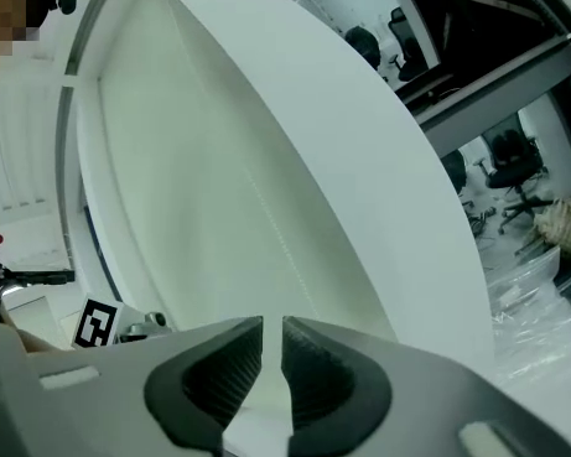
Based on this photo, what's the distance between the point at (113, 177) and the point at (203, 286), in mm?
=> 681
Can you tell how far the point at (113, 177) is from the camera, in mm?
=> 643
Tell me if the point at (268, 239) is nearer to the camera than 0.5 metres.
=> yes
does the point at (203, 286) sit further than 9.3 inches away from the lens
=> yes
